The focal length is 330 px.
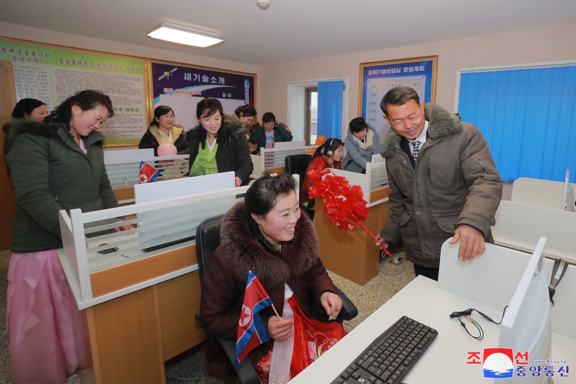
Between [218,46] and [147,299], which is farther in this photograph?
[218,46]

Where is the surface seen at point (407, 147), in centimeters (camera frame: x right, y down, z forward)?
(63, -23, 172)

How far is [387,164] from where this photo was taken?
1.81 meters

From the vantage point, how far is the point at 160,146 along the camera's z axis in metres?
3.15

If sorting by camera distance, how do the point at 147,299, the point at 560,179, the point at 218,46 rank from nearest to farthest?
1. the point at 147,299
2. the point at 560,179
3. the point at 218,46

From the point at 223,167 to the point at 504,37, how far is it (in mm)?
3640

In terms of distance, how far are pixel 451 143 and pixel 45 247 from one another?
205 centimetres

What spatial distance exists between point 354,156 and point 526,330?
3268mm

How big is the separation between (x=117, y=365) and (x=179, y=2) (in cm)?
288

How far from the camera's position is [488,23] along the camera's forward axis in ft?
11.2

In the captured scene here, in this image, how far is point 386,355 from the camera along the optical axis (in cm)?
99

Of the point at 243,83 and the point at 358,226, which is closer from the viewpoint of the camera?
the point at 358,226

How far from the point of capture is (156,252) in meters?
1.52

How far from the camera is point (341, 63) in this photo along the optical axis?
5312mm

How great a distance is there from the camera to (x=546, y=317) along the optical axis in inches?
27.7

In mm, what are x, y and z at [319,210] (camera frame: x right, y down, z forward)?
(316, 189, 3275)

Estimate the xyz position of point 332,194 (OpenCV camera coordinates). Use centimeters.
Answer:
(29, 1, 209)

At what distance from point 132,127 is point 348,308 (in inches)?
181

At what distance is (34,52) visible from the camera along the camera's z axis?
155 inches

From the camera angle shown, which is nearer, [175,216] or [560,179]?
[175,216]

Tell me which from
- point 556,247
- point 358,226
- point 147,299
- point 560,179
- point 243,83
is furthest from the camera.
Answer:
point 243,83

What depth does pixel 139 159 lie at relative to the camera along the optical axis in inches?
127

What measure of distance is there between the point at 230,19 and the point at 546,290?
354 centimetres
